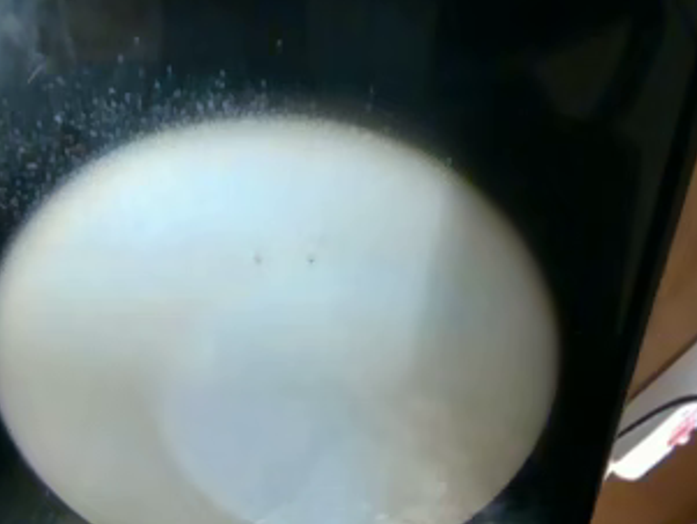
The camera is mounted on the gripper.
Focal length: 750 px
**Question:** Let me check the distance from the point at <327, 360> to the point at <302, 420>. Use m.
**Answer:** 0.008

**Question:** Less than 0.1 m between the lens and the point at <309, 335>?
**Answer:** yes

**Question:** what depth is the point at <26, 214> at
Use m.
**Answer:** 0.068

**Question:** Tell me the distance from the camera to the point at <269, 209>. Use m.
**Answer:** 0.069

